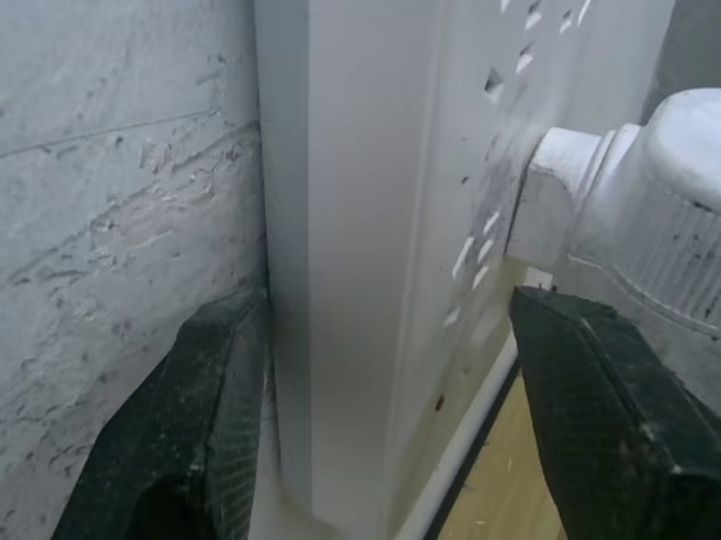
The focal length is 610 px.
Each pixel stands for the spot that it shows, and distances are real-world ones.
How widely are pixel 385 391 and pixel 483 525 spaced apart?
270mm

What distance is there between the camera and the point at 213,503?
62 mm

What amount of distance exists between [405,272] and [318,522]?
8.5 centimetres

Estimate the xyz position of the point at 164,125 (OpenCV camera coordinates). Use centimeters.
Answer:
(-2.6, -1.9, 7.9)

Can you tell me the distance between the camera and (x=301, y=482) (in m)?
0.122

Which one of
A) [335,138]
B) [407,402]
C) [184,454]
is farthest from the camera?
[407,402]

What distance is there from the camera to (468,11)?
7.4cm

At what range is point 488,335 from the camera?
13.7 cm

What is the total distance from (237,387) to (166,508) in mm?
17

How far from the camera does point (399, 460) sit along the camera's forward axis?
0.376 feet

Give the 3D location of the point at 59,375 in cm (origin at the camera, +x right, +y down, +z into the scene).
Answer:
(-4.0, 1.4, 7.9)

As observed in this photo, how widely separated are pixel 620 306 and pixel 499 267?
30 mm

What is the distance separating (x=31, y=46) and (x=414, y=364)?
0.226 feet

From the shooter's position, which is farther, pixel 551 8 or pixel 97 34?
pixel 551 8

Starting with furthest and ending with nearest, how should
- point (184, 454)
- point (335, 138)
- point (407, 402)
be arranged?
point (407, 402) > point (335, 138) > point (184, 454)

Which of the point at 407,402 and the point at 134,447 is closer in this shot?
the point at 134,447

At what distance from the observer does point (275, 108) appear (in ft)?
0.280

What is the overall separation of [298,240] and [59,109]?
3.7 cm

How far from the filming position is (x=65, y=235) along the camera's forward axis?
0.072 m

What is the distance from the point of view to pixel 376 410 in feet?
0.328

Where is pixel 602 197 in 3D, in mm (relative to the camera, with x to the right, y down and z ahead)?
(45, -14, 114)

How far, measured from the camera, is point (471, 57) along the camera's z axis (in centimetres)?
8.1
